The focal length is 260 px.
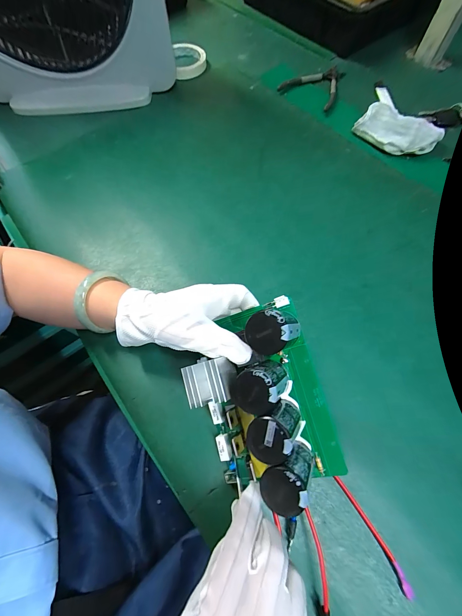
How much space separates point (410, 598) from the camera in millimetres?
222

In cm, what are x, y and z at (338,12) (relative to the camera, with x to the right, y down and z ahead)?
(21.2, -58.2, 51.8)

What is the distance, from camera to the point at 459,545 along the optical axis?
237 millimetres

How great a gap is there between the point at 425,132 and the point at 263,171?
0.851 ft

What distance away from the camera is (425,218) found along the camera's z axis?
15.00 inches

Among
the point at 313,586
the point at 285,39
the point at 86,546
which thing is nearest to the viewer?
the point at 313,586

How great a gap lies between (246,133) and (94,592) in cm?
63.6

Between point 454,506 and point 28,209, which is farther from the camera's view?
point 28,209

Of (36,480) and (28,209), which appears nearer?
(36,480)

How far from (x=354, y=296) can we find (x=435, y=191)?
0.775ft

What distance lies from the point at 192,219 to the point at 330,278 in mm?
214

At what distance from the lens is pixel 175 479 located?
0.862 ft

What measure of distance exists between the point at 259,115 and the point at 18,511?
0.611m

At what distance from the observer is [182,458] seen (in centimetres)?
27.0

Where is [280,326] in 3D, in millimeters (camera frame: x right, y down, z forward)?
(37, 14, 197)

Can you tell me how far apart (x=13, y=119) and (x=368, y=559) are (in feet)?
2.696

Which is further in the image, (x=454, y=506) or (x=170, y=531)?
(x=170, y=531)

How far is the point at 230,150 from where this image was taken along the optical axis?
0.432 m

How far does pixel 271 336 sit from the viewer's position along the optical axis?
199 millimetres

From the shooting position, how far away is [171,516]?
1.066 feet

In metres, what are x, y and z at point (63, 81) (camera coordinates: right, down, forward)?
(-0.297, -0.403, 0.466)

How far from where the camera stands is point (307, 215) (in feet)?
1.231

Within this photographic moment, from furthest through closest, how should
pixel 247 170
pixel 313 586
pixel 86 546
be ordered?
pixel 247 170
pixel 86 546
pixel 313 586
